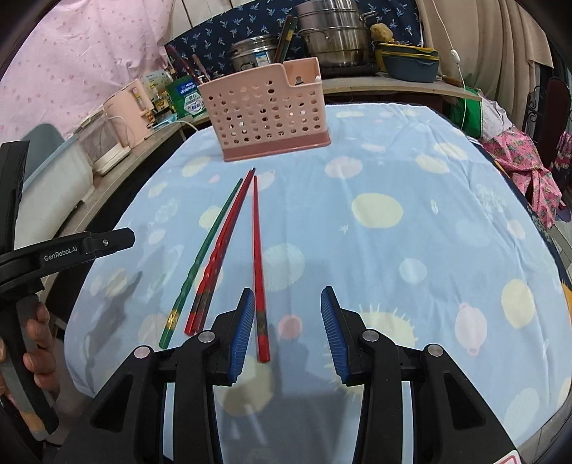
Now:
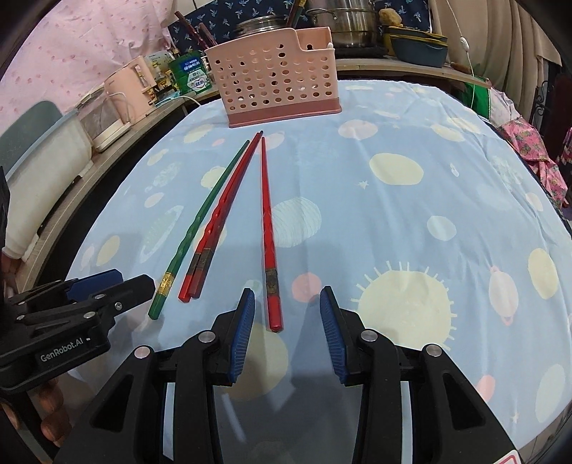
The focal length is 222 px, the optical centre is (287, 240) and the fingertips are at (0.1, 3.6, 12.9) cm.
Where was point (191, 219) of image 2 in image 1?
[191, 261]
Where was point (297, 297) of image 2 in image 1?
[283, 335]
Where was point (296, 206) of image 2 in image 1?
[283, 252]
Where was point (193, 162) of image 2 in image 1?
[191, 198]
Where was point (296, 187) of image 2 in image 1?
[283, 233]
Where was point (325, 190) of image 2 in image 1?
[309, 235]
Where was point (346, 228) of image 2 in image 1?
[325, 274]
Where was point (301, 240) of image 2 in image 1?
[287, 285]
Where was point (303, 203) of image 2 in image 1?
[289, 249]
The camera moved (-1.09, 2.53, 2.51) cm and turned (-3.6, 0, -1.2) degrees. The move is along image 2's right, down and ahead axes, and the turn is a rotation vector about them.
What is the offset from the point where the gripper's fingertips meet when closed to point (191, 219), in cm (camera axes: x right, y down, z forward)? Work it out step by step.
In image 1: (191, 261)
Lens distortion: too large to triangulate
Depth by eye ≈ 19.7 cm
Right of the camera ≈ -9.2 cm
Down from the camera ≈ -2.0 cm
From the fingertips = (right, down, depth) - fingertips = (-9.2, -2.0, 19.7) - (0.1, 3.6, 12.9) = (-9.3, -5.6, 6.8) cm
Between the fingers? no
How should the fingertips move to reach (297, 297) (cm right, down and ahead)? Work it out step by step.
In image 1: (283, 335)
Lens distortion: too large to triangulate
Depth by eye ≈ 13.0 cm
Right of the camera = (x - centre x) · depth / focal length = (297 - 287) · 13.0 / 222 = 0.6 cm
Down from the camera = (y - centre y) · depth / focal length = (297 - 240) · 13.0 / 222 = 3.3 cm
From the fingertips = (right, down, depth) - fingertips = (0.6, 3.3, 13.0) - (0.1, 3.6, 12.9) = (0.5, -0.3, 0.1) cm
Between the fingers? yes
